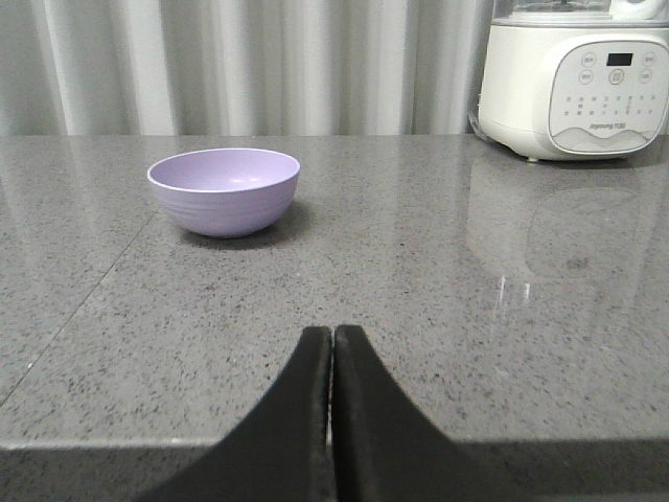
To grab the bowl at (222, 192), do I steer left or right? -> left
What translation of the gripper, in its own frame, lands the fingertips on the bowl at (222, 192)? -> left: 8.5 cm, down: 4.4 cm and forward: 29.0 cm
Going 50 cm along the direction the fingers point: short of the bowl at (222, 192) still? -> no
